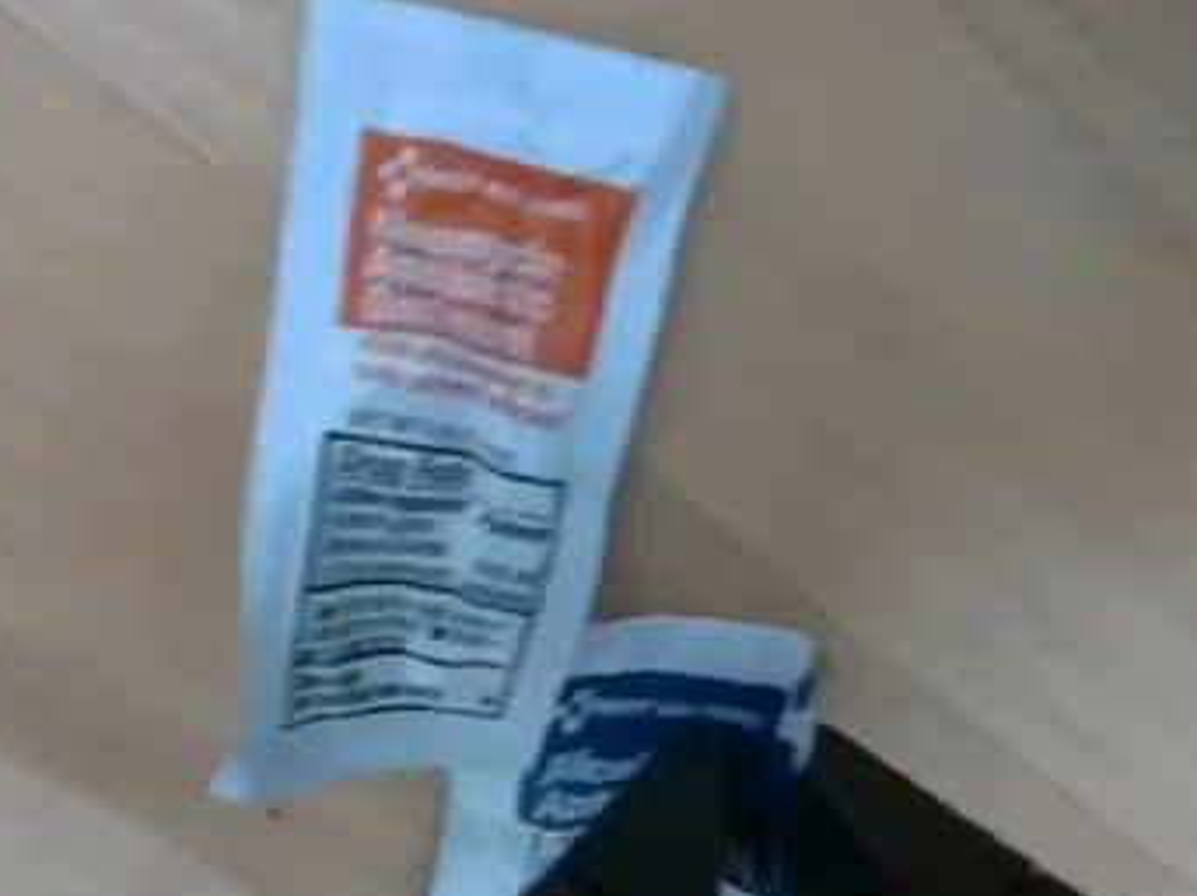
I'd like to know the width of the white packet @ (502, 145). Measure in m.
Around 0.027 m across.

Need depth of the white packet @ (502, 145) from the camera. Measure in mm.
Somewhere near 76 mm.

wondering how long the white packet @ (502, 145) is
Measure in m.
It comes to about 0.059 m.

